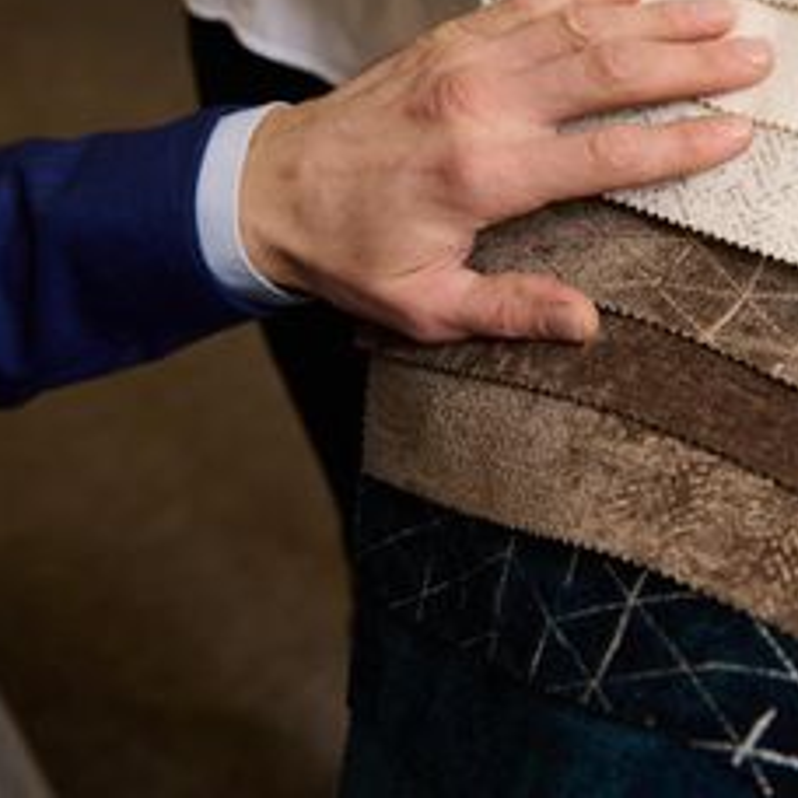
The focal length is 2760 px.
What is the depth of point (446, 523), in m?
0.999
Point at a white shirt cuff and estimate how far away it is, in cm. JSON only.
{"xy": [225, 211], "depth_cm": 105.8}
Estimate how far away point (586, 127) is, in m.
1.022
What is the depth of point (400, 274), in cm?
101.7
